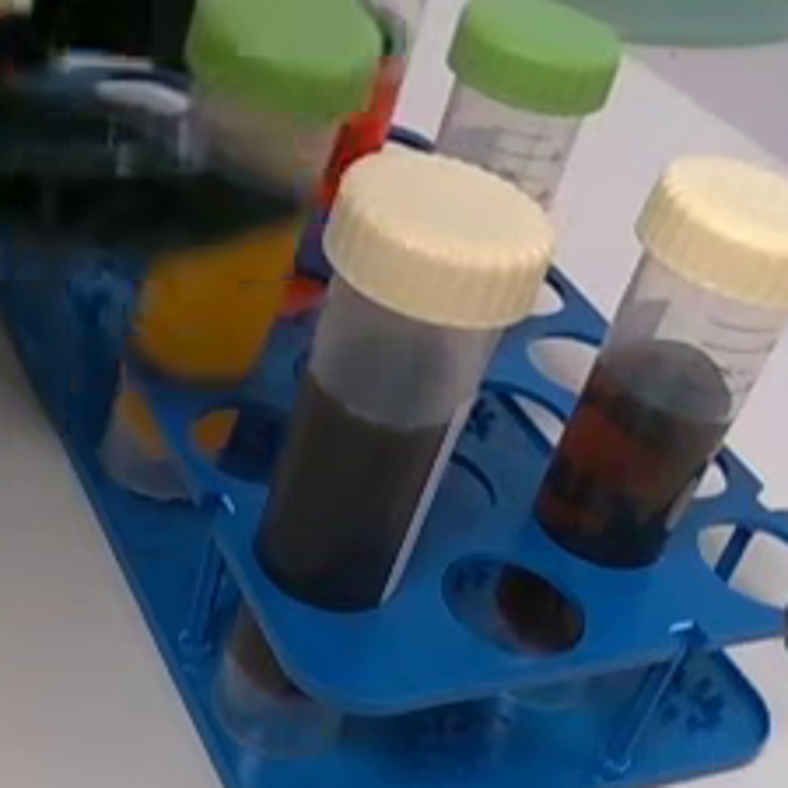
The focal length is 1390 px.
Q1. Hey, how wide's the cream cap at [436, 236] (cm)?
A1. 3.3cm.

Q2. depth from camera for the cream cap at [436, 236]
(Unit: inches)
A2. 8.1in.

